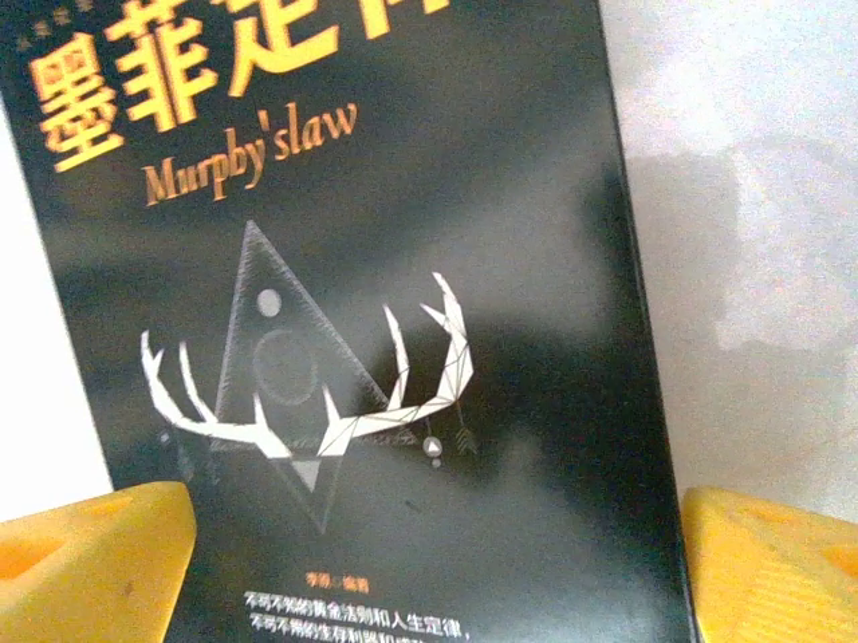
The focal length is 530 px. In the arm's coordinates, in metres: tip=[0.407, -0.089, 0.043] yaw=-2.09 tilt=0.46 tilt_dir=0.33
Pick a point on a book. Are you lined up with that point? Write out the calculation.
Book: at (335, 224)
Where the gripper would land: (452, 483)
Error right in the picture ≈ -0.025 m
Error up in the picture ≈ 0.050 m
Picture right, in the arm's axes = (cos(yaw), sin(yaw)) = (cos(-2.09), sin(-2.09)) = (-0.496, -0.868)
Picture up, in the arm's axes = (-sin(yaw), cos(yaw)) = (0.868, -0.496)
Move = error right × picture right + error up × picture up = -0.025 × (-0.496, -0.868) + 0.050 × (0.868, -0.496) = (0.056, -0.003) m
Target = tip + move = (0.407, -0.089) + (0.056, -0.003) = (0.463, -0.092) m
Distance to move = √(0.056² + (-0.003)²) = 0.056 m
Lined up (within 0.02 m)? 0.056 ≥ 0.02, so no
